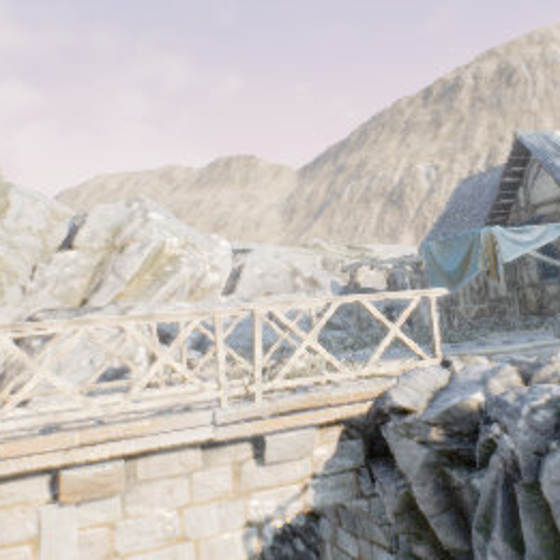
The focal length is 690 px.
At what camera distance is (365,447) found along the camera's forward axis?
904 centimetres

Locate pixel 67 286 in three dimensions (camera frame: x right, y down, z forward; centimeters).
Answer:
(-816, 17, 2855)

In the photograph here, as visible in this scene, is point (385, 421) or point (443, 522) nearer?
point (443, 522)

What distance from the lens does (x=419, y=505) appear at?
7.53 metres

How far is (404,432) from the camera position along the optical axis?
311 inches

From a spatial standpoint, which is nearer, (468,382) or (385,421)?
(468,382)

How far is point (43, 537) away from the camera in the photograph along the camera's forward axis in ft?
25.1

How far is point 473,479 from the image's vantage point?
7047mm

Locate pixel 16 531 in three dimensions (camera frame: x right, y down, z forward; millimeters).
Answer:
(-2631, 2549, 7640)

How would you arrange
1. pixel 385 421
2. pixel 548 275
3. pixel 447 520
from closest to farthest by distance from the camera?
1. pixel 447 520
2. pixel 385 421
3. pixel 548 275

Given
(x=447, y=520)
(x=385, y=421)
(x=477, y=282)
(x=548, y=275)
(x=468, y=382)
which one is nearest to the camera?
(x=447, y=520)

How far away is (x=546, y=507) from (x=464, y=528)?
1510 millimetres

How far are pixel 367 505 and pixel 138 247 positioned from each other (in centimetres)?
2211

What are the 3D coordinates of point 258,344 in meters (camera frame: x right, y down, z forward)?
(-0.20, 0.76, 8.42)

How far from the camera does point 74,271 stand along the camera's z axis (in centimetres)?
2913

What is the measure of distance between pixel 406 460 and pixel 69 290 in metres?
22.8

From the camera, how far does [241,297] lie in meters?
28.7

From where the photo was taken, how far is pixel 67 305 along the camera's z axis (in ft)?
90.8

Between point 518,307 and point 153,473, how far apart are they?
17.1m

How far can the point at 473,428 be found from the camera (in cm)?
734

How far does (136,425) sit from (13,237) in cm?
2451

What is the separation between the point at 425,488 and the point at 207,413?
2590 mm
